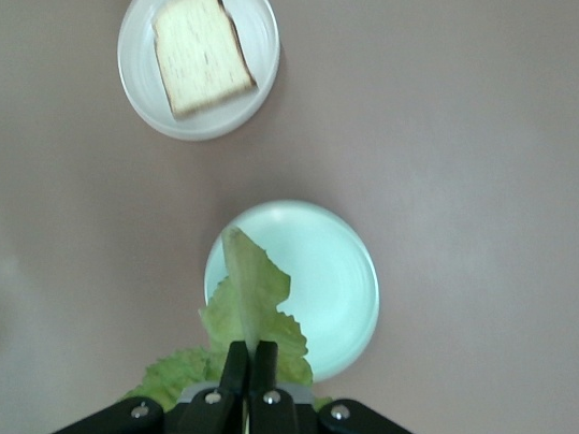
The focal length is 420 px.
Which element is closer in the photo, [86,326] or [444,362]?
[444,362]

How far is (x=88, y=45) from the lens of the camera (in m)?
0.530

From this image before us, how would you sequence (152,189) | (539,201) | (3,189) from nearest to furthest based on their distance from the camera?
(539,201) < (152,189) < (3,189)

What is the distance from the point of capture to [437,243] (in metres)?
0.459

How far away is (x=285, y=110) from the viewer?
1.592 ft

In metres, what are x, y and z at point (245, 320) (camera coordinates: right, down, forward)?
(-0.017, 0.039, 0.156)

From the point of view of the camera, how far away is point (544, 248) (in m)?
0.439

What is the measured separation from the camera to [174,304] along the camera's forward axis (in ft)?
1.714

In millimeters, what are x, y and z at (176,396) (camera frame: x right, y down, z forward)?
(-43, 69, 157)

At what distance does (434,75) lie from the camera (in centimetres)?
45.3

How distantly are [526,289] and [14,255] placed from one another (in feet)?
2.118

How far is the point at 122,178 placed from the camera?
1.735 ft

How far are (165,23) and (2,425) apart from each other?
1.954ft

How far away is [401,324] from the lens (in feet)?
1.543

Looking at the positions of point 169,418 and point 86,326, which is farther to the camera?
point 86,326

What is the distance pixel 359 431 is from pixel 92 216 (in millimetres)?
519

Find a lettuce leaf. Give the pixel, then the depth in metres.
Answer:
[246, 301], 0.159 metres

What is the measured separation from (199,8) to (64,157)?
0.856 feet
